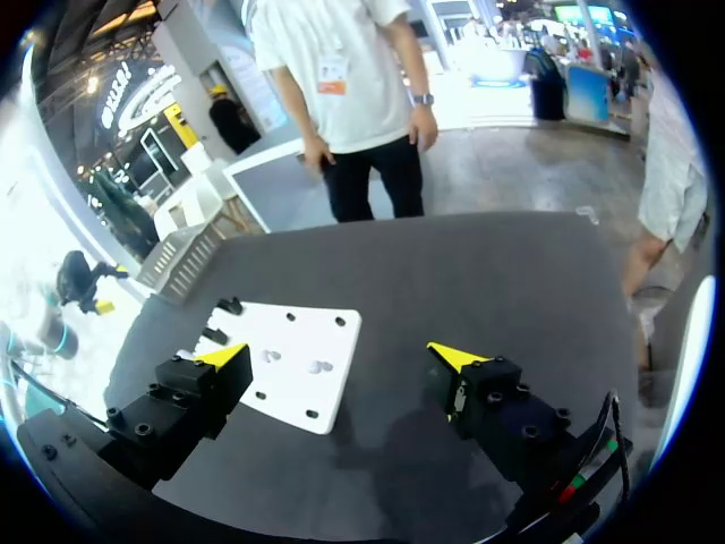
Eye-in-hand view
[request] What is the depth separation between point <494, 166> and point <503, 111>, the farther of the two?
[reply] Point <503, 111> sits 0.43 metres further back.
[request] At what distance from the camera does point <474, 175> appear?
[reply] It's about 1.52 metres away.
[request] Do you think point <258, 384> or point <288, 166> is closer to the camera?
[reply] Point <258, 384> is closer.
